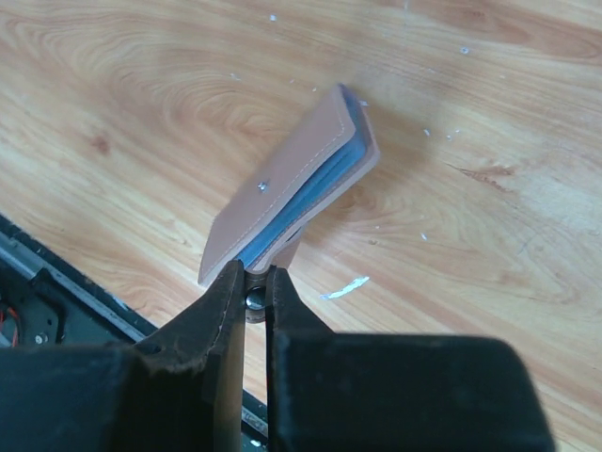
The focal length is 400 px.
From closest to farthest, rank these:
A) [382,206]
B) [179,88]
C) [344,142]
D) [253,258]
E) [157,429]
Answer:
[157,429] → [344,142] → [253,258] → [382,206] → [179,88]

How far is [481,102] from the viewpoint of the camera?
0.641 ft

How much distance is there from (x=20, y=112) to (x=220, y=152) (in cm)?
20.3

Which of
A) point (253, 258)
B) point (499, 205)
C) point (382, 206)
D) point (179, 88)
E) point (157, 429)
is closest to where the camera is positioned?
point (157, 429)

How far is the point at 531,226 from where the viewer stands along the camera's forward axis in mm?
199

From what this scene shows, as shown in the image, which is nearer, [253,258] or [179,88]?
[253,258]

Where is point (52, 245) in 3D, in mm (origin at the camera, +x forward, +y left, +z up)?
(342, 220, -17)

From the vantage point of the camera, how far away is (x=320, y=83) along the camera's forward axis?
222 mm

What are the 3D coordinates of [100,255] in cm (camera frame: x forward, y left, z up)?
(32.0, 16.5, -2.4)

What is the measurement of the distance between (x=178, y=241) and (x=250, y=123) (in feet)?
0.334

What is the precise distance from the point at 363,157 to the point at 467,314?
11.4cm

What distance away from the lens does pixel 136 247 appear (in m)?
0.302

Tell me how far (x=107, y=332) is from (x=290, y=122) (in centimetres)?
24.2

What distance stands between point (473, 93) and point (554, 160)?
0.047 m

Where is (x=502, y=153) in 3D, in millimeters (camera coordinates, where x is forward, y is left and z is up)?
(197, -95, 34)

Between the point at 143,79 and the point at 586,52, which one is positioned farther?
the point at 143,79

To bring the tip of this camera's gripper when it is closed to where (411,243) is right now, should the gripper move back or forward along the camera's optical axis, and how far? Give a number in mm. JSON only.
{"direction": "forward", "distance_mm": 73}

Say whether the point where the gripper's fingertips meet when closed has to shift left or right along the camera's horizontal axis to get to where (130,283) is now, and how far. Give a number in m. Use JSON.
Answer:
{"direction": "left", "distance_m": 0.120}

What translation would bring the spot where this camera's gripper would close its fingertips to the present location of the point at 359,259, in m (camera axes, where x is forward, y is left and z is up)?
(0.086, -0.049, -0.002)

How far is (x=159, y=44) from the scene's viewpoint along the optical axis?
0.842 ft

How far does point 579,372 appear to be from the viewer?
20.4 centimetres

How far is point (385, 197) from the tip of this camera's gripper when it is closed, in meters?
0.101

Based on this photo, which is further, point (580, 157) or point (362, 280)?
point (362, 280)

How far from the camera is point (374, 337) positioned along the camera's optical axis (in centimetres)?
3.5

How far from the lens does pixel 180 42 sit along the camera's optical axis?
0.250 metres

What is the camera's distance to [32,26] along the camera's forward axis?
297mm

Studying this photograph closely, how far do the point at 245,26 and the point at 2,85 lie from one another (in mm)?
241
